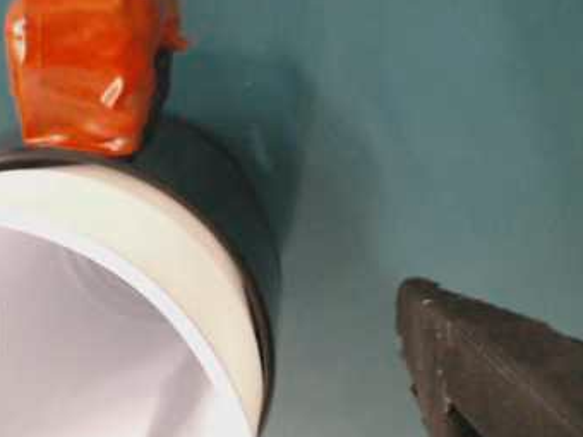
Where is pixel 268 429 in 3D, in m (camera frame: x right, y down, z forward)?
(-0.005, 0.049, 0.247)

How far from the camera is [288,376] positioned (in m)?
0.244

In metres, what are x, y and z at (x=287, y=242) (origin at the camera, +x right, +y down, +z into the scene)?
(-0.001, 0.005, 0.236)

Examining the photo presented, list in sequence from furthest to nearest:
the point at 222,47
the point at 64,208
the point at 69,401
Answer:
the point at 222,47, the point at 69,401, the point at 64,208

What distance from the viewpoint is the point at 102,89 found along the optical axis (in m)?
0.162

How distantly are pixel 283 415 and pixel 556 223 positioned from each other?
0.074 m

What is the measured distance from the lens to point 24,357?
20.3cm

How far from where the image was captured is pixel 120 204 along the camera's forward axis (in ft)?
0.499

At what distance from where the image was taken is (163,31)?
17.4 centimetres

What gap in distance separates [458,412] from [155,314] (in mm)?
126

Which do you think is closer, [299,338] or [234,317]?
[234,317]

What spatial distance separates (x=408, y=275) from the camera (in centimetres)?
23.8

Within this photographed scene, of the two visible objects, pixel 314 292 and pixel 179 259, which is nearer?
pixel 179 259

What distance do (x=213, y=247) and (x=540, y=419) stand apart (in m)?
0.091

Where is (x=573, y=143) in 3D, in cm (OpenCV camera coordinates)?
(5.9, -1.6, 23.0)

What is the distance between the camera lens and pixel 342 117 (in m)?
0.230

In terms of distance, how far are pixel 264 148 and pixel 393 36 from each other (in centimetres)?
3.5

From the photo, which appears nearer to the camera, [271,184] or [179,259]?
[179,259]

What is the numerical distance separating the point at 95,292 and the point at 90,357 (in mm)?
17

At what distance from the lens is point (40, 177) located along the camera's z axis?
155 millimetres

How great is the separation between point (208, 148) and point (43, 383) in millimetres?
58

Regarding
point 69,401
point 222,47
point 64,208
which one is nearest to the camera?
point 64,208

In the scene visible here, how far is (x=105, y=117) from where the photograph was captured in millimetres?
162
